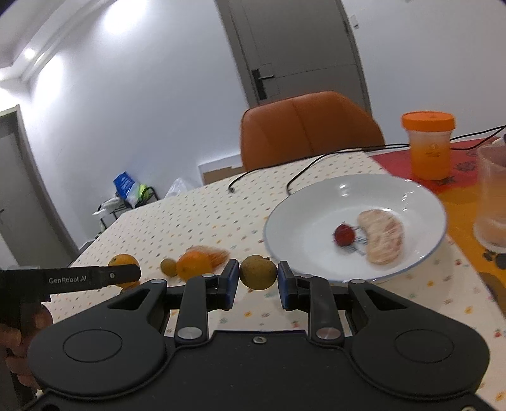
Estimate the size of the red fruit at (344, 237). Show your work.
Actual size ≈ 2.5 cm
Edge pixels: (342, 223), (346, 246)
Apparent size = √((346 − 342)² + (246 − 223)²) = 23 px
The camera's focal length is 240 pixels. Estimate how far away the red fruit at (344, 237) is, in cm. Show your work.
Depth = focal length × actual size / apparent size = 240 × 2.5 / 23 = 26.1 cm
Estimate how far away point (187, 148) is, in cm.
176.8
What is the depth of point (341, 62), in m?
1.392
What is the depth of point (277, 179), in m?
0.503
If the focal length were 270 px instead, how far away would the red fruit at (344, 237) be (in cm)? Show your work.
Depth = focal length × actual size / apparent size = 270 × 2.5 / 23 = 29.3 cm
